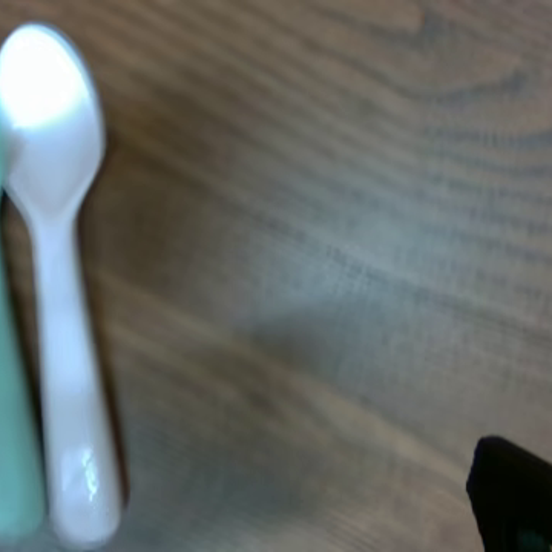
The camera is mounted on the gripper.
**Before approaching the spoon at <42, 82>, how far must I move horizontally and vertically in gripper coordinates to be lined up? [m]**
The gripper should go 0.055m left and 0.060m up.

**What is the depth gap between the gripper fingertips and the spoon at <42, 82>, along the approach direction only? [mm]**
About 87mm, forward only.

